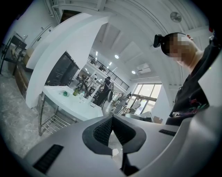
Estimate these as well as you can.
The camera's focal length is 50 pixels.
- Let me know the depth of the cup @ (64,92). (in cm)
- Its depth is about 53.5 cm.
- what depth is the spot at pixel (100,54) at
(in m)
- Roughly 6.199 m from the viewpoint.
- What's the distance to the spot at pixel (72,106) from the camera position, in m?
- 0.489 m, roughly.
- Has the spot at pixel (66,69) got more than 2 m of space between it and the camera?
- No
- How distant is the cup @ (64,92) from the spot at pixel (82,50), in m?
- approx 2.946 m
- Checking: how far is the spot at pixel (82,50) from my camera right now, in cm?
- Somewhere near 224.8 cm.
